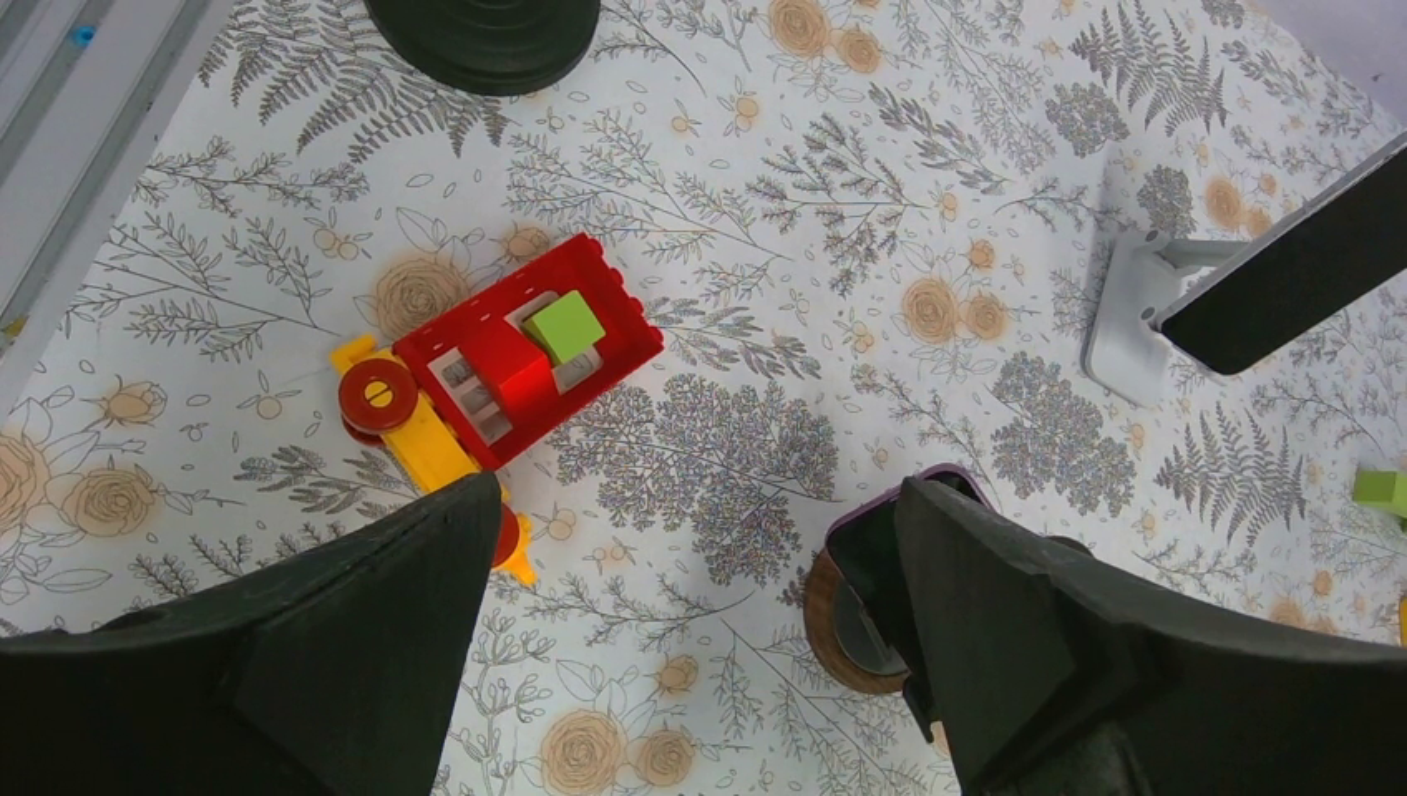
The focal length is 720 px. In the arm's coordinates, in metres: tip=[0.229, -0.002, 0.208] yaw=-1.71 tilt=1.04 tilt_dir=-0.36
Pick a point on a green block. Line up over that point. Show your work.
Green block: pixel (564, 330)
Spot straight below the gripper: (551, 493)
Gap right in the picture ~ -0.001 m
Gap up in the picture ~ 0.072 m
Picture right, in the arm's axes = (cos(yaw), sin(yaw)) = (cos(-1.71), sin(-1.71)) = (-0.139, -0.990)
Picture up, in the arm's axes = (-sin(yaw), cos(yaw)) = (0.990, -0.139)
Move = gap right * picture right + gap up * picture up = -0.001 * (-0.139, -0.990) + 0.072 * (0.990, -0.139) = (0.071, -0.009) m
Goal = tip + move = (0.229, -0.002) + (0.071, -0.009) = (0.300, -0.011) m
Length of the move = sqrt(0.071**2 + (-0.009)**2) = 0.072 m
Lined up to begin with (within 0.02 m)? 0.072 >= 0.02, so no
